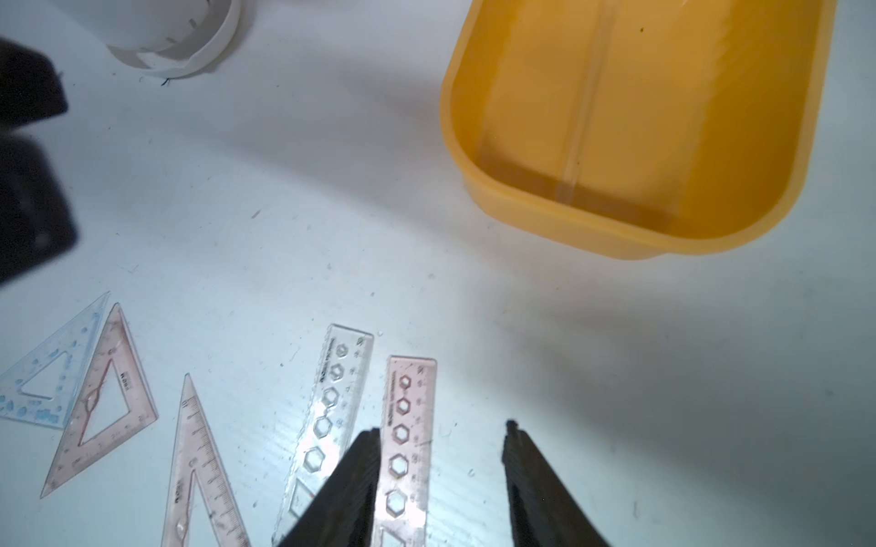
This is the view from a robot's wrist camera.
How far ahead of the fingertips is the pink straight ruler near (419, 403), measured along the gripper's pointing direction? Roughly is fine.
approx. 3 in
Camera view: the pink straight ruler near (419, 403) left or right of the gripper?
left
